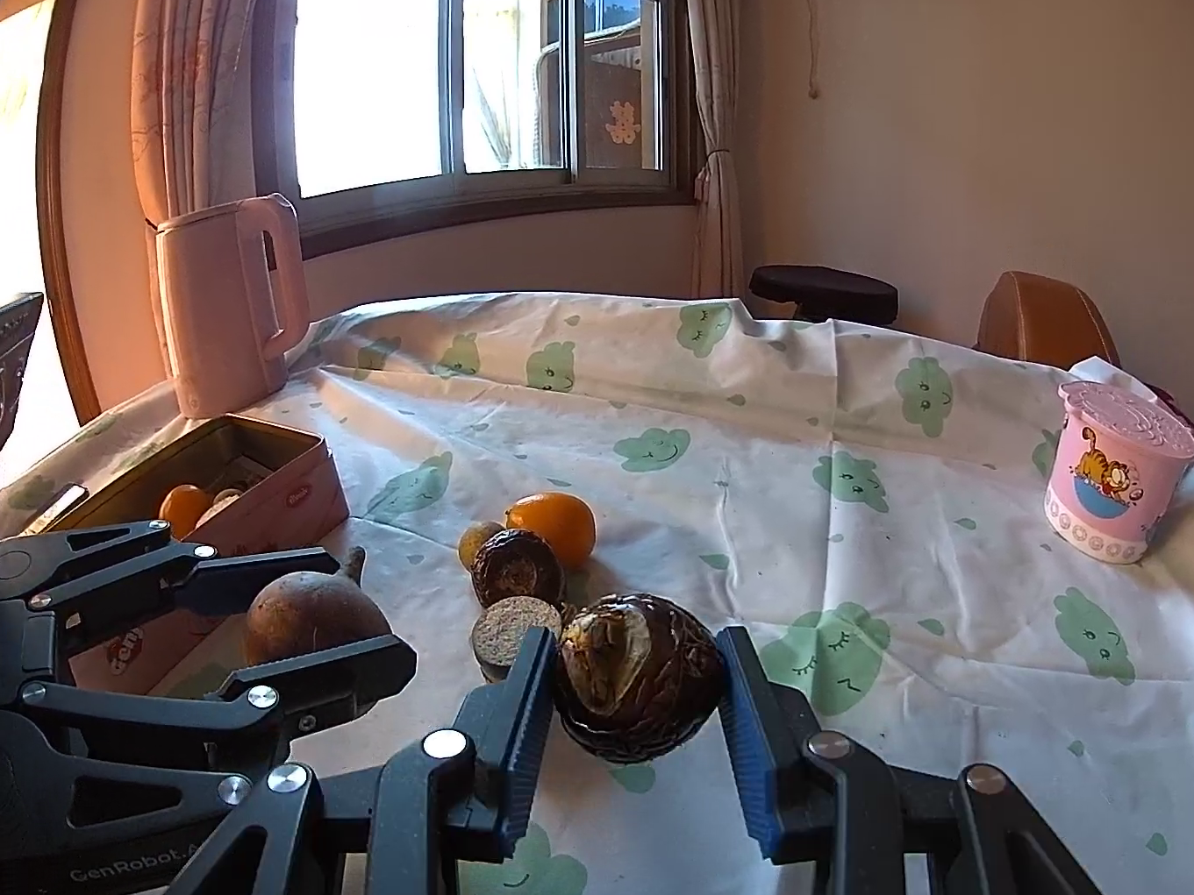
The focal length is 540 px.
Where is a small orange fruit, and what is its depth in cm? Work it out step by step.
Pixel: (554, 516)
Opposite edges: (522, 499), (593, 547)
Span in pixels = √((593 - 522)² + (547 - 499)²) = 86 px
Actual span ≈ 3.8 cm
Distance = focal length × actual span / span in pixels = 540 × 3.8 / 86 = 23.9 cm
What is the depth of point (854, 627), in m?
0.200
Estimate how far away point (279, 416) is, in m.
0.404
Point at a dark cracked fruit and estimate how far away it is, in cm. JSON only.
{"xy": [641, 674], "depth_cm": 9.8}
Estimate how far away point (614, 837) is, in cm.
13.6
